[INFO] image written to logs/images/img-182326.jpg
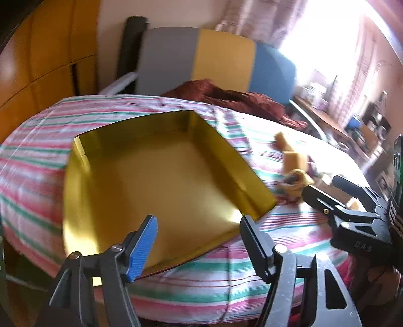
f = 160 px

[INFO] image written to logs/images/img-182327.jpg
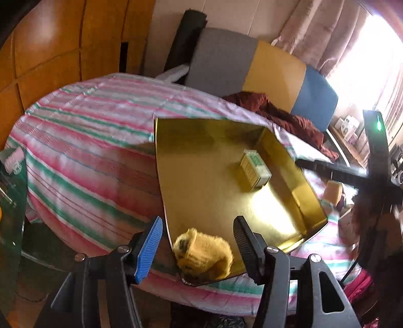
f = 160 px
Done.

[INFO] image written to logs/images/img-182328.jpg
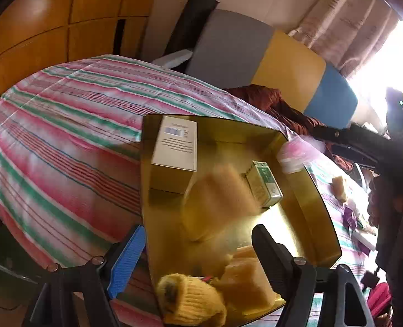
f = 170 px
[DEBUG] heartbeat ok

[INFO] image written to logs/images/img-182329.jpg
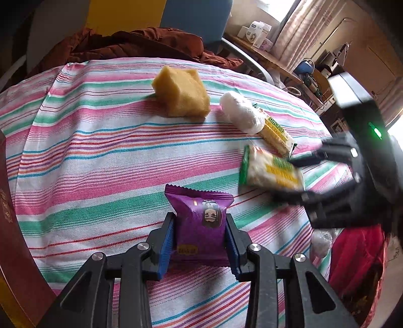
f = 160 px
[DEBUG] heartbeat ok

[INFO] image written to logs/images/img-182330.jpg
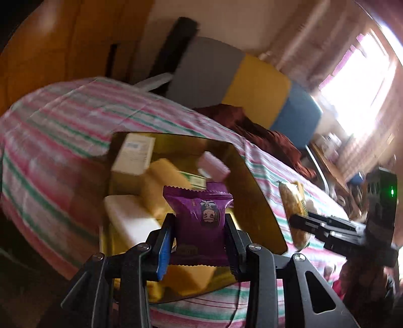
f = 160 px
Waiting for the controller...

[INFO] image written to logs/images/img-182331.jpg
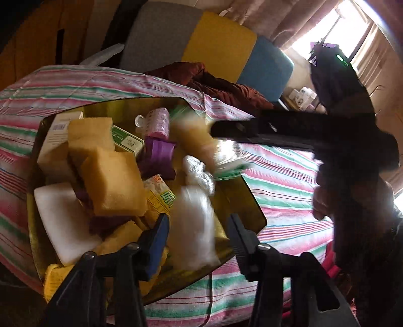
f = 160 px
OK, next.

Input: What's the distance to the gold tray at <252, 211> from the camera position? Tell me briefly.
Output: Approximately 20.0 cm.
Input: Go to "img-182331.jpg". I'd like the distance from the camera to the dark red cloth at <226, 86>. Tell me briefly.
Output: I'd estimate 54.1 cm.
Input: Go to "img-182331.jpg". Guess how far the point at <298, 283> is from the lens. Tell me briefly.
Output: Close to 4.6 cm.
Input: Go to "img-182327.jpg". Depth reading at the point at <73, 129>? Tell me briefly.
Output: Maybe 27.7 cm.
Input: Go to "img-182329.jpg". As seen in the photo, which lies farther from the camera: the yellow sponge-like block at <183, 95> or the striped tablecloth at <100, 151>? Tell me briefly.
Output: I'd go with the yellow sponge-like block.
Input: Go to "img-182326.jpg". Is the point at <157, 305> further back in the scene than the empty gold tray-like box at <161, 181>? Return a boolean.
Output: false
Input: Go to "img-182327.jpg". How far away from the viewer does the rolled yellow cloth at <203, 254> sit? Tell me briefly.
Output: Around 12.2 cm.
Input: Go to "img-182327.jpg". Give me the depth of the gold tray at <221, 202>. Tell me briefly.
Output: It's about 24.3 cm away.
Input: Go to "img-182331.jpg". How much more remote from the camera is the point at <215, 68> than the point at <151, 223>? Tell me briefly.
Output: by 61.6 cm
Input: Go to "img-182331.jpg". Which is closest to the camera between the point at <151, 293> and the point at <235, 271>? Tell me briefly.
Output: Should be the point at <151, 293>.
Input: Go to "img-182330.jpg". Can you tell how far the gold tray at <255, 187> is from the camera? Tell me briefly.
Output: It's 30.0 cm away.
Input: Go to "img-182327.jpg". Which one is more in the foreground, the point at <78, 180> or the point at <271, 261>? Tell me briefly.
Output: The point at <271, 261> sits closer.
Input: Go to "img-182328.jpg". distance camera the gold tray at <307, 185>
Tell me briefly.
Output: About 26.3 cm from the camera.
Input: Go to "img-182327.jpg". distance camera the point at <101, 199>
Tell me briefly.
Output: It's roughly 19.3 cm from the lens.
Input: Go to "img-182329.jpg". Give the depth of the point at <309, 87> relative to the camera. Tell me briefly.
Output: Estimated at 110.6 cm.
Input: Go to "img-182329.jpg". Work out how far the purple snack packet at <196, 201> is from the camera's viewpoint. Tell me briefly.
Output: I'd say 11.2 cm.
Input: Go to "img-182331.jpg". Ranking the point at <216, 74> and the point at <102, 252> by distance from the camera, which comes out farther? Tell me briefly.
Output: The point at <216, 74> is the farther one.
